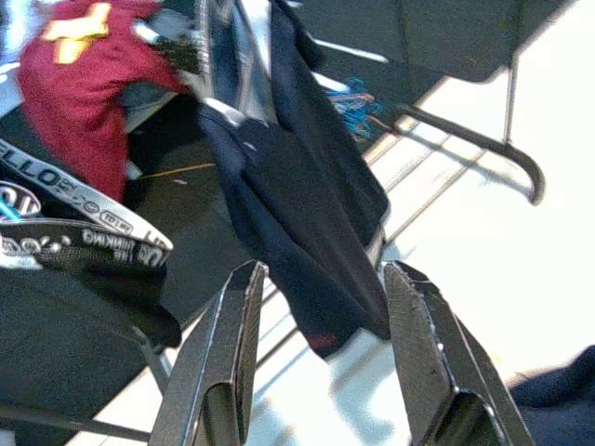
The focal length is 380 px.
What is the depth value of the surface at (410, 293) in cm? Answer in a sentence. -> Along the camera's viewing axis, the surface at (410, 293) is 9.1 centimetres out.
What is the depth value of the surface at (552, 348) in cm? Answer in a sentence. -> Along the camera's viewing axis, the surface at (552, 348) is 81.7 centimetres out.
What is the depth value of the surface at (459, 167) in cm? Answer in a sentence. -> Along the camera's viewing axis, the surface at (459, 167) is 114.0 centimetres out.
